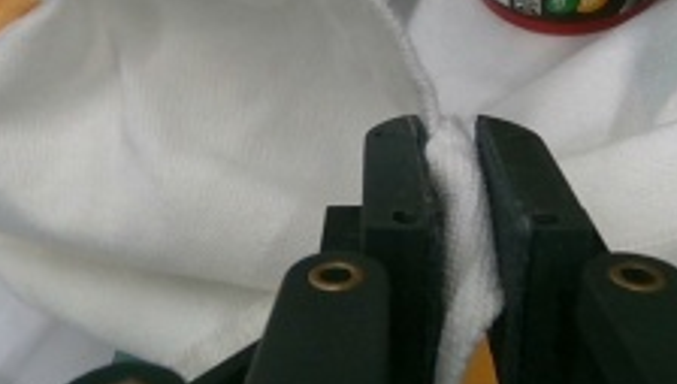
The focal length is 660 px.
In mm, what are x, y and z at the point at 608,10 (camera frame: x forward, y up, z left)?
(183, 53, -79)

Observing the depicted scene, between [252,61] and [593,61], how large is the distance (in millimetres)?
85

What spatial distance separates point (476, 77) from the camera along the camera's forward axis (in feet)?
0.636

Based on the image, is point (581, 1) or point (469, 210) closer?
point (469, 210)

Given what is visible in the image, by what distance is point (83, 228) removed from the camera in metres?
0.138

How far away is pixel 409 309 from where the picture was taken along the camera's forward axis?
0.077 m

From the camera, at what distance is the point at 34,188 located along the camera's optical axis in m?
0.141

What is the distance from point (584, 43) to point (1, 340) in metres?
0.193

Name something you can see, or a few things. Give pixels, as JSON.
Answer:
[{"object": "white cloth", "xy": [164, 46]}]

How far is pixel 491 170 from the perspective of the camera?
0.090 meters

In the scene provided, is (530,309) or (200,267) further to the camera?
(200,267)

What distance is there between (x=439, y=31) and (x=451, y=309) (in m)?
0.139

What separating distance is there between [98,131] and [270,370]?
0.320 feet

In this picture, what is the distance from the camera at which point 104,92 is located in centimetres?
14.3

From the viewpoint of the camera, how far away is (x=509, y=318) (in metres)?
0.079

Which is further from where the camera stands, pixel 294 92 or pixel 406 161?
pixel 294 92

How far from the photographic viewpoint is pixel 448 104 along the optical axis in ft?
0.628

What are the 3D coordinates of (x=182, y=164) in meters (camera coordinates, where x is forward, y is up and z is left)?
(0.133, 0.006, 0.031)
